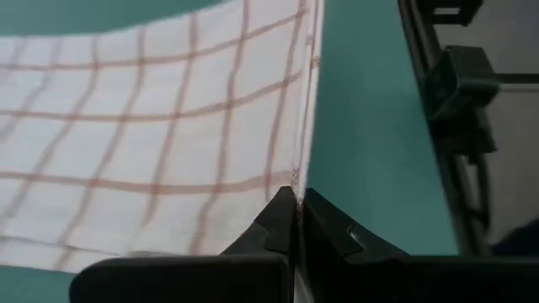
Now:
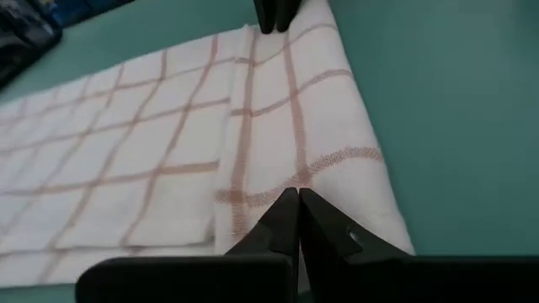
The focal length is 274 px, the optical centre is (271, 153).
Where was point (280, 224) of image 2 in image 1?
on the gripper
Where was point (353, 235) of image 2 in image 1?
on the gripper
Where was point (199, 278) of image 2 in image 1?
on the gripper
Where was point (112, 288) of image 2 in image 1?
on the gripper
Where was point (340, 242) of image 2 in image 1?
on the gripper
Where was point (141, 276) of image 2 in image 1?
on the gripper
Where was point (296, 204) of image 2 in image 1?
on the gripper
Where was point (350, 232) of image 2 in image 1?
on the gripper
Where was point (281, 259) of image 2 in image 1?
on the gripper
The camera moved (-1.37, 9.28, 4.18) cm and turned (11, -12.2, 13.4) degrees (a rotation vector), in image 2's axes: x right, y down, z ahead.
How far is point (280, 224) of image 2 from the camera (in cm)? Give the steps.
Match in image 1: it moves with the camera, so can't triangulate
Estimated depth ≈ 7.3 cm
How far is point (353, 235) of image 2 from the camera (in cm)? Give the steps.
Match in image 1: it moves with the camera, so can't triangulate
Estimated depth ≈ 6.7 cm
